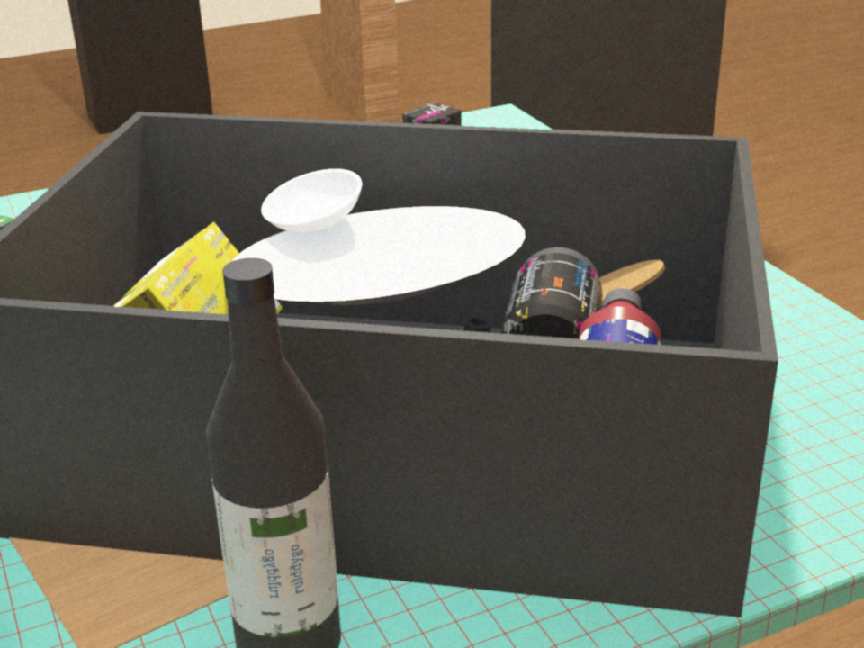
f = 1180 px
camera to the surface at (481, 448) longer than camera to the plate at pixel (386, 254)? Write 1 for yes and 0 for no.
0
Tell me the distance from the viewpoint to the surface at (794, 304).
1270 mm
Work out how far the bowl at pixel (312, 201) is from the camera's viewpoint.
1132 mm
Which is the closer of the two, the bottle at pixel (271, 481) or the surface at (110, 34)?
The bottle at pixel (271, 481)
